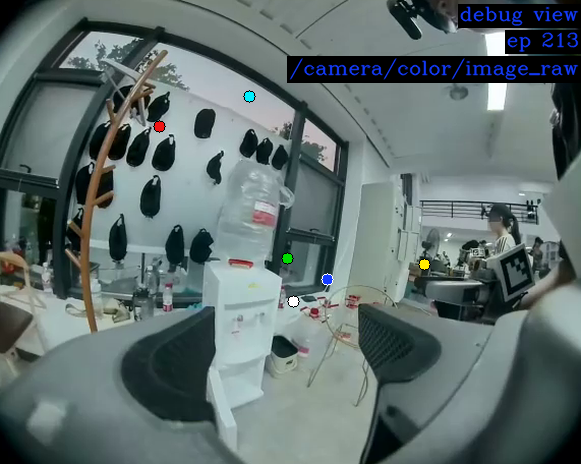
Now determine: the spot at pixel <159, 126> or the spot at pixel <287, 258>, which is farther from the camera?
spot at pixel <287, 258>

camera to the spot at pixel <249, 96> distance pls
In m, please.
1.17

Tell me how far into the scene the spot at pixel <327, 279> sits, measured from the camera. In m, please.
2.00

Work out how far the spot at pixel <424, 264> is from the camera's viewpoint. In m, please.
2.78

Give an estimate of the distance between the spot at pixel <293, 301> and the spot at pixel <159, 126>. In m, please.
1.93

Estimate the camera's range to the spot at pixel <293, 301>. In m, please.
1.52

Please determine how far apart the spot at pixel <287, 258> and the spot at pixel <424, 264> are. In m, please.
3.24

